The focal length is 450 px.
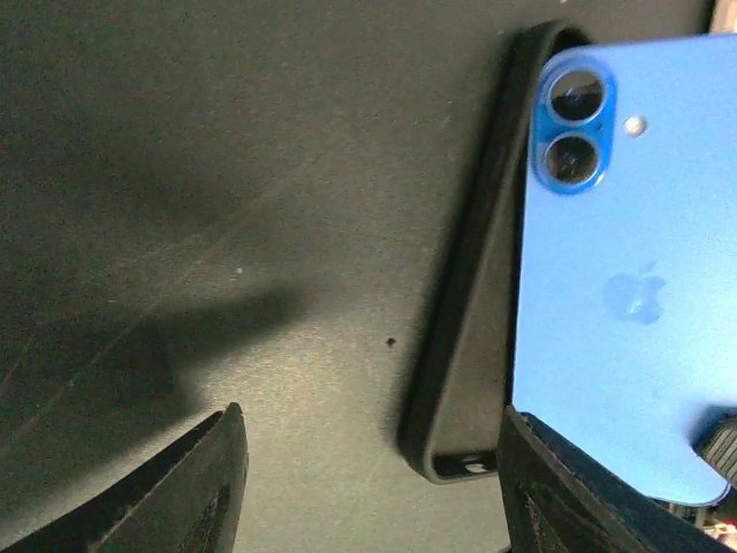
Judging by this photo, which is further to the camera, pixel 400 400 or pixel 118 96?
pixel 400 400

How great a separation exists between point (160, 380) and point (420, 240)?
0.256ft

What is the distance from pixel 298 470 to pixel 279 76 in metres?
0.101

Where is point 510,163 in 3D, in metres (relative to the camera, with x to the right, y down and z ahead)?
(0.042, -0.035, 0.135)

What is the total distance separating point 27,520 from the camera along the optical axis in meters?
0.088

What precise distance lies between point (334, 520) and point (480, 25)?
15.3 centimetres

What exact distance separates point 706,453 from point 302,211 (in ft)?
0.484

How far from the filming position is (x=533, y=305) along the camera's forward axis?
15.7cm

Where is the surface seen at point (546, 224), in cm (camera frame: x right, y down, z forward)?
(5.7, -1.8, 14.7)

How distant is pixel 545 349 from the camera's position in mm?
159

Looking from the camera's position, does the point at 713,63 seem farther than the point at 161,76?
Yes

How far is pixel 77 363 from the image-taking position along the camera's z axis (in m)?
0.088

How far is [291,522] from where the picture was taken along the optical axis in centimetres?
12.7

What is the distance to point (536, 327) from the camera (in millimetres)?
158

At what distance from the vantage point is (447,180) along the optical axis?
0.442ft

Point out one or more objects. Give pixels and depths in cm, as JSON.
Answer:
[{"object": "phone case", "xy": [461, 323], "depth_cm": 13.7}]

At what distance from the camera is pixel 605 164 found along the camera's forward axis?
13.4 cm

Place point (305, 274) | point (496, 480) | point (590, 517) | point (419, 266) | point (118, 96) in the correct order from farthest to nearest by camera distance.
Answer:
point (496, 480)
point (419, 266)
point (305, 274)
point (118, 96)
point (590, 517)
